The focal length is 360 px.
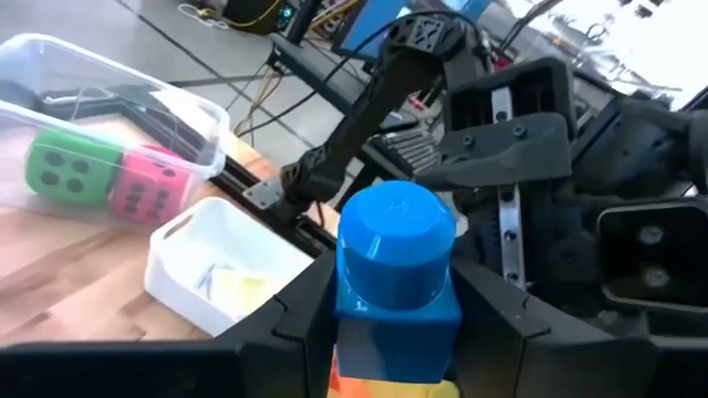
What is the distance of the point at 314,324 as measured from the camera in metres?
0.070

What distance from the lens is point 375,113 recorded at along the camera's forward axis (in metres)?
0.503

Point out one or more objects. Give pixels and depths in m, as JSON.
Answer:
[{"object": "stud", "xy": [396, 227], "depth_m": 0.076}]

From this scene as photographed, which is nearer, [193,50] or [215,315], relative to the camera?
[215,315]

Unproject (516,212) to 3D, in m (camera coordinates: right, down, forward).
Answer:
(0.075, 0.005, 0.169)

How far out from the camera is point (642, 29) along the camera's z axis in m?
3.908

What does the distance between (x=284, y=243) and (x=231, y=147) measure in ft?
1.133

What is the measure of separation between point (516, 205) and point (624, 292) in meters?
0.059

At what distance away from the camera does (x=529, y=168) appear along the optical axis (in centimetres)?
14.9

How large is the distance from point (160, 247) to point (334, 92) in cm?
73.9

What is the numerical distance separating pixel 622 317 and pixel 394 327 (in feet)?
0.455

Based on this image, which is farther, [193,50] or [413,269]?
[193,50]

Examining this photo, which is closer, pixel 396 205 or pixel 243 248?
pixel 396 205

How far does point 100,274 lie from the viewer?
0.421m

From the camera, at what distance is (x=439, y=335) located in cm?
8.5

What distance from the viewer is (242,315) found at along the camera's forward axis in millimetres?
434

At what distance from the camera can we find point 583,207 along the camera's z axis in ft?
0.552

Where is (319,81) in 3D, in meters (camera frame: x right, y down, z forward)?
(-0.110, -0.350, 1.037)
